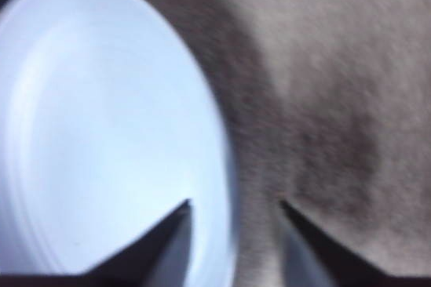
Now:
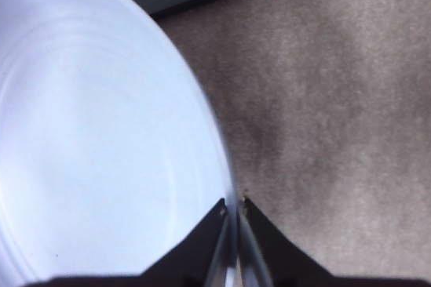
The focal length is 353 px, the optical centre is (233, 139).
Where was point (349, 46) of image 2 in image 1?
[354, 21]
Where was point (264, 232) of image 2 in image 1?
on the gripper
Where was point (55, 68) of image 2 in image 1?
out of view
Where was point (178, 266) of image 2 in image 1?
on the gripper
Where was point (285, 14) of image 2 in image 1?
out of view
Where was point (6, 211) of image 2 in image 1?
out of view
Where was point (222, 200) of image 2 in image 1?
on the gripper
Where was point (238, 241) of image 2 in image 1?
on the gripper
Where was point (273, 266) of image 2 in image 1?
on the gripper
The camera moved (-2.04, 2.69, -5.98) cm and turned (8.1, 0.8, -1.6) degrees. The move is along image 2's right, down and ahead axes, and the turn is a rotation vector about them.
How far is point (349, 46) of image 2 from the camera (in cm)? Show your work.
In image 1: (354, 21)
Lens distortion: small
Without the rotation = (354, 21) rotated by (-8.1, -0.8, 1.6) degrees = (347, 78)
Parallax in y = 78 - 46 = 32 px
Pixels from centre = 78 - 139 = -61 px
Depth = (focal length * move down - pixels from centre * move ahead) / parallax = (353 * 2.69 - (-61) * (-5.98)) / 32 = (949.57 - 364.78) / 32 = 584.79 / 32 = 18.3 cm
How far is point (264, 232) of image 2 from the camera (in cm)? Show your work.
In image 1: it moves with the camera, so can't triangulate
Depth: about 10.2 cm
